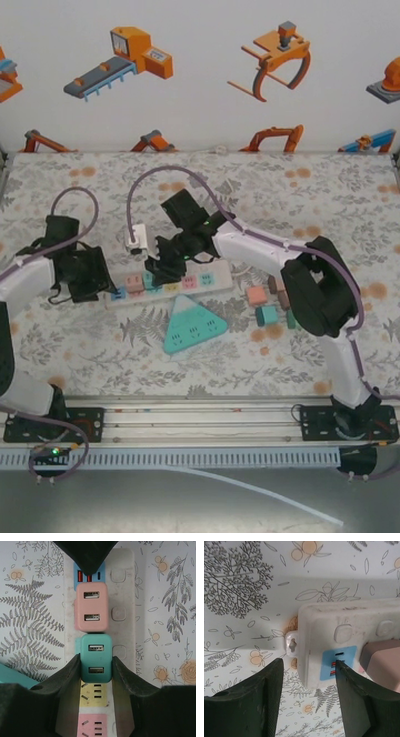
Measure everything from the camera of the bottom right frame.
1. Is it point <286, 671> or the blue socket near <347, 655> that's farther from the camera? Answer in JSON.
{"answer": "point <286, 671>"}
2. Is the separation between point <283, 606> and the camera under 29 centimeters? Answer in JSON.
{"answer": true}
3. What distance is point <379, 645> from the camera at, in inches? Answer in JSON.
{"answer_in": 5.7}
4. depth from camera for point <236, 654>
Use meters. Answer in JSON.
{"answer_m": 0.152}
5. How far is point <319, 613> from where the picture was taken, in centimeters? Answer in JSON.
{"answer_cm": 12.3}
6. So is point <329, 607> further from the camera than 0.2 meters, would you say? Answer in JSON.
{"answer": false}
